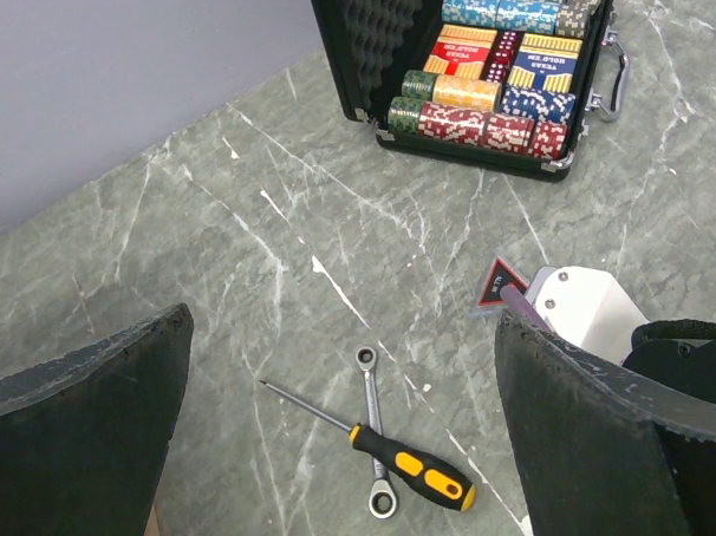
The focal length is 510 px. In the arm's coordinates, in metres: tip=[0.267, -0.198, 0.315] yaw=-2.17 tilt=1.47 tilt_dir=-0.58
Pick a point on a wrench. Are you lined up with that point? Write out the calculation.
Wrench: at (381, 497)
Spot straight below the gripper: (407, 482)
Gap right in the image: about -0.022 m
Gap up in the image: about -0.007 m
Image right, in the arm's axes = (cos(yaw), sin(yaw)) = (cos(-2.17), sin(-2.17)) = (-0.564, -0.826)
Image up, in the arm's axes = (-sin(yaw), cos(yaw)) = (0.826, -0.564)
Move = gap right * image right + gap up * image up = -0.022 * (-0.564, -0.826) + (-0.007) * (0.826, -0.564) = (0.007, 0.022) m
Target = tip + move = (0.267, -0.198) + (0.007, 0.022) = (0.274, -0.176) m
Length of the move = sqrt(0.007^2 + 0.022^2) = 0.023 m
Lined up (within 0.02 m)? 0.023 >= 0.02, so no
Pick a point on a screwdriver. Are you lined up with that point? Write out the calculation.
Screwdriver: at (429, 476)
Spot straight below the gripper: (407, 482)
Gap right in the image: about 0.017 m
Gap up in the image: about 0.002 m
Image right, in the arm's axes = (cos(yaw), sin(yaw)) = (cos(-2.17), sin(-2.17)) = (-0.564, -0.826)
Image up, in the arm's axes = (-sin(yaw), cos(yaw)) = (0.826, -0.564)
Move = gap right * image right + gap up * image up = 0.017 * (-0.564, -0.826) + 0.002 * (0.826, -0.564) = (-0.008, -0.015) m
Target = tip + move = (0.267, -0.198) + (-0.008, -0.015) = (0.259, -0.213) m
Length of the move = sqrt((-0.008)^2 + (-0.015)^2) = 0.017 m
Lined up (within 0.02 m)? 0.017 < 0.02, so yes
